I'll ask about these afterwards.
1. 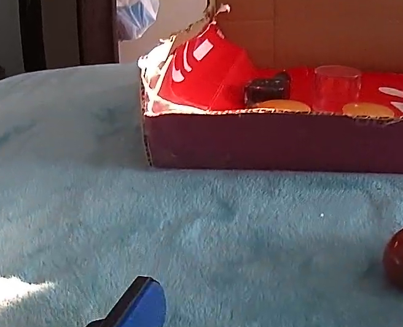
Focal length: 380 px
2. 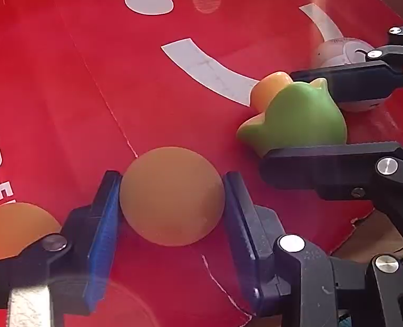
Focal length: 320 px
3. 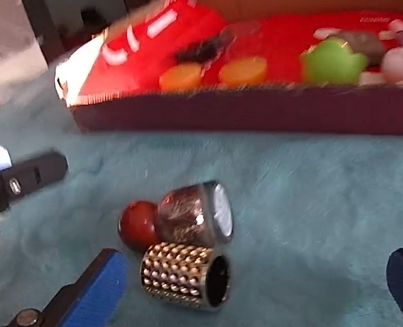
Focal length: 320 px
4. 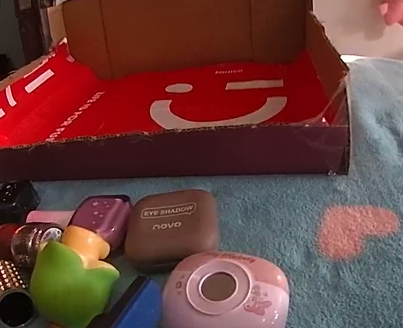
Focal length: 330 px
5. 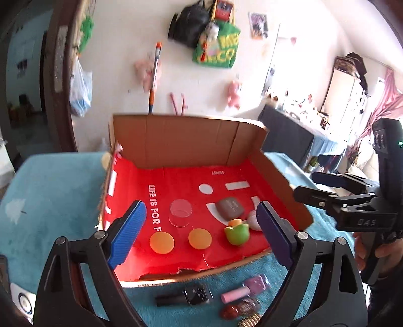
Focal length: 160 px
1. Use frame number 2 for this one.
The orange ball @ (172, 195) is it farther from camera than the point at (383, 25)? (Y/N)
N
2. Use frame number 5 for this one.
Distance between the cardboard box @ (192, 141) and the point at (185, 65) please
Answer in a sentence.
The Euclidean distance from the cardboard box @ (192, 141) to the point at (185, 65) measures 95.9 cm.
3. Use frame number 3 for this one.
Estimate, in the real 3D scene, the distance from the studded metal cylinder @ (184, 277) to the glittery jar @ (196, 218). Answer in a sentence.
The distance of the studded metal cylinder @ (184, 277) from the glittery jar @ (196, 218) is about 3.0 cm.
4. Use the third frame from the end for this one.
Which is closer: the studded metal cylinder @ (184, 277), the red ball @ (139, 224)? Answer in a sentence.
Between the studded metal cylinder @ (184, 277) and the red ball @ (139, 224), the one closer to the camera is the studded metal cylinder.
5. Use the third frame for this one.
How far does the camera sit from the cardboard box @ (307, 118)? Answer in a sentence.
The cardboard box @ (307, 118) lies at roughly 17.2 cm from the camera.
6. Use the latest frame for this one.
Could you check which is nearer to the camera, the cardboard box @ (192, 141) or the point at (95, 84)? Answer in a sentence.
Between the point at (95, 84) and the cardboard box @ (192, 141), the nearer to the camera turns out to be the cardboard box @ (192, 141).
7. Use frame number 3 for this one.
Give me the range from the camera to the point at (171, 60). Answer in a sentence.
The z-distance from the camera to the point at (171, 60) is 32.3 cm.
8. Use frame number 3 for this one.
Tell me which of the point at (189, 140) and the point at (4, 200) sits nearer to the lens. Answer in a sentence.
In the depth comparison of the point at (189, 140) and the point at (4, 200), the closer one is the point at (4, 200).
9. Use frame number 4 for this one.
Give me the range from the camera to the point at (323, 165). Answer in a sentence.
The estimated depth of the point at (323, 165) from the camera is 19.6 cm.
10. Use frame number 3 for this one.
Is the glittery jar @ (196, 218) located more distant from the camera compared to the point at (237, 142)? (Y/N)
N
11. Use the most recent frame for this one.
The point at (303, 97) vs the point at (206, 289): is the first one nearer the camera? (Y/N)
N
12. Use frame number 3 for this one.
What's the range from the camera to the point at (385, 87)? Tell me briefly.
The point at (385, 87) is at a depth of 13.1 cm.
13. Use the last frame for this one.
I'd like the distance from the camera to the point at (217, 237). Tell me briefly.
The point at (217, 237) sits 24.8 cm from the camera.
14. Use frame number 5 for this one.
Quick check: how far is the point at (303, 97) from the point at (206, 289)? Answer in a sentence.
The distance separating the point at (303, 97) and the point at (206, 289) is roughly 196.3 cm.
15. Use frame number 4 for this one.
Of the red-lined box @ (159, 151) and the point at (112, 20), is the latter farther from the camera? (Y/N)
Y
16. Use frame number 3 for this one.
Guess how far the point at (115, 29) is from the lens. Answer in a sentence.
The point at (115, 29) appears at a camera distance of 29.8 cm.
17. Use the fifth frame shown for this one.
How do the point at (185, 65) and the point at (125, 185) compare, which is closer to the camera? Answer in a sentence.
Looking at the point at (185, 65) and the point at (125, 185), what sits nearer the lens is the point at (125, 185).
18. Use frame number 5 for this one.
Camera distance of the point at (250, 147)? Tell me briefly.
The point at (250, 147) is at a depth of 40.9 cm.
